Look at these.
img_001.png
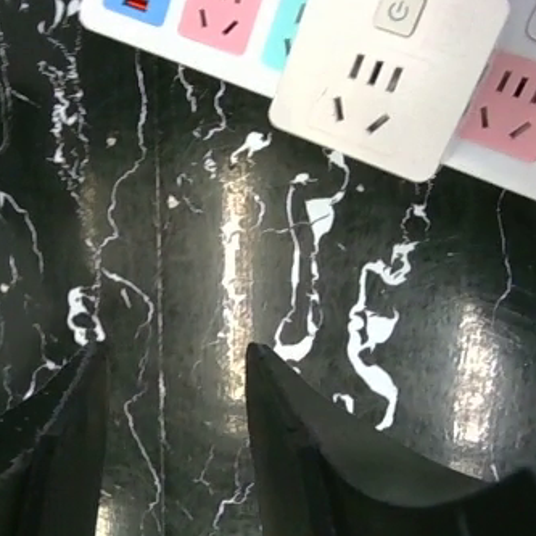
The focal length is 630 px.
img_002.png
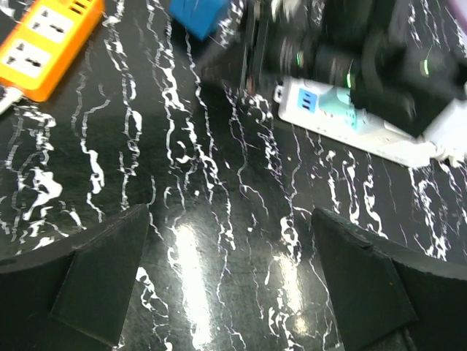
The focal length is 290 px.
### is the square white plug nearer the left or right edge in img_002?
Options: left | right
left

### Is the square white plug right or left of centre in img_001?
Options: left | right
right

